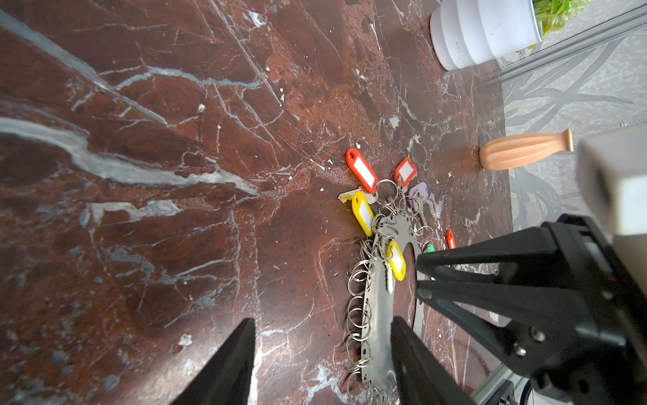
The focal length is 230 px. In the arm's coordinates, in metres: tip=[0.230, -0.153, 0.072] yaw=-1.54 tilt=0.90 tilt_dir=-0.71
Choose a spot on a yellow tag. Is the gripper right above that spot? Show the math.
Yellow tag: at (362, 211)
Where the gripper would land: (253, 301)
Error right in the picture ≈ 0.095 m
Error up in the picture ≈ 0.058 m
Picture right, in the arm's axes = (cos(yaw), sin(yaw)) = (cos(-1.54), sin(-1.54)) = (0.031, -1.000)
Picture up, in the arm's axes = (-sin(yaw), cos(yaw)) = (1.000, 0.031)
Move = error right × picture right + error up × picture up = 0.095 × (0.031, -1.000) + 0.058 × (1.000, 0.031) = (0.061, -0.093) m
Goal = tip + move = (0.230, -0.153) + (0.061, -0.093) = (0.291, -0.246) m
Distance to move = √(0.061² + (-0.093)²) = 0.111 m
Lined up (within 0.02 m)? 0.111 ≥ 0.02, so no
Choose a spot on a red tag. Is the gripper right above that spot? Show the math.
Red tag: at (356, 161)
Where the gripper would land: (253, 301)
Error right in the picture ≈ 0.089 m
Error up in the picture ≈ 0.101 m
Picture right, in the arm's axes = (cos(yaw), sin(yaw)) = (cos(-1.54), sin(-1.54)) = (0.031, -1.000)
Picture up, in the arm's axes = (-sin(yaw), cos(yaw)) = (1.000, 0.031)
Move = error right × picture right + error up × picture up = 0.089 × (0.031, -1.000) + 0.101 × (1.000, 0.031) = (0.104, -0.086) m
Goal = tip + move = (0.230, -0.153) + (0.104, -0.086) = (0.334, -0.239) m
Distance to move = √(0.104² + (-0.086)²) = 0.135 m
Lined up (within 0.02 m)? 0.135 ≥ 0.02, so no
